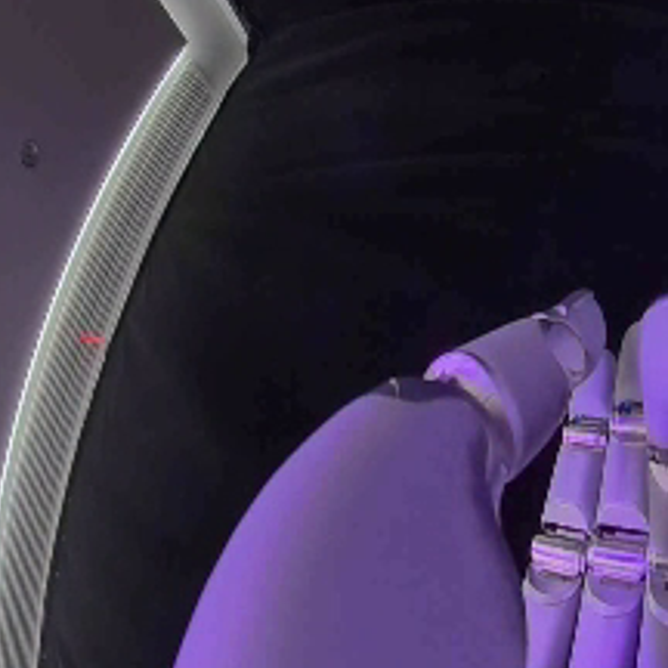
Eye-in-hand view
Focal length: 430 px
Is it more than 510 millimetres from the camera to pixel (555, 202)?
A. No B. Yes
B.
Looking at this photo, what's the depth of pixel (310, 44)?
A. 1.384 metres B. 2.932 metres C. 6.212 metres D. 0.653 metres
A.
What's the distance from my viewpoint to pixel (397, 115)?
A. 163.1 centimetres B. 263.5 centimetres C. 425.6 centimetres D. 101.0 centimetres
D.
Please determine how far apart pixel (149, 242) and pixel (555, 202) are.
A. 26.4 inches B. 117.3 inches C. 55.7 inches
C.
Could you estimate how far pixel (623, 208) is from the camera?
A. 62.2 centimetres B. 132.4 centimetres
A.
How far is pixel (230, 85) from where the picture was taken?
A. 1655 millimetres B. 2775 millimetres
A.
